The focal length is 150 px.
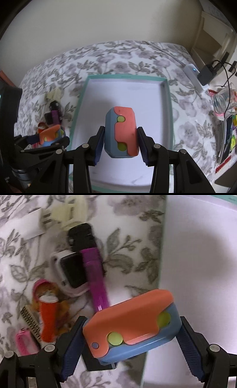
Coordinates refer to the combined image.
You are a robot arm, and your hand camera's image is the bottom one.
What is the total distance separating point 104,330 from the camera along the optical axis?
0.101m

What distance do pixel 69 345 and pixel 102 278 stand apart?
0.100m

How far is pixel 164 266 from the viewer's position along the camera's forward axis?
176 millimetres

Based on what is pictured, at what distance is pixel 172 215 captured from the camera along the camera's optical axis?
0.580 feet

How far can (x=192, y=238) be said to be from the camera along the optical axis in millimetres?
171

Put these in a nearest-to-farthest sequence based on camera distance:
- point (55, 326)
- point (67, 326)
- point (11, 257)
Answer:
point (55, 326) < point (67, 326) < point (11, 257)

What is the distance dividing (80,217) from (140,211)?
0.276 feet

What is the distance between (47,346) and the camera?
8.1 centimetres

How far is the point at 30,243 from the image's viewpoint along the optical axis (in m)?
0.212

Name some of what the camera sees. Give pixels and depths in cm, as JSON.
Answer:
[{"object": "teal-edged white tray", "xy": [216, 263], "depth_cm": 16.4}]

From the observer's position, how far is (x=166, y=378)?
6.56 inches

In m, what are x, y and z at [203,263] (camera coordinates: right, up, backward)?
(0.110, 0.034, -0.167)

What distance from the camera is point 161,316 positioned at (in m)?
0.100

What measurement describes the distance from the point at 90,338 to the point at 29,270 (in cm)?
17.6

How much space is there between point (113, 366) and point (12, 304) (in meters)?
0.194

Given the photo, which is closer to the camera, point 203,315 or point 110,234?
point 203,315

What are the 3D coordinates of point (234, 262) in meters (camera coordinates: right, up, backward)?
(0.161, 0.037, -0.159)
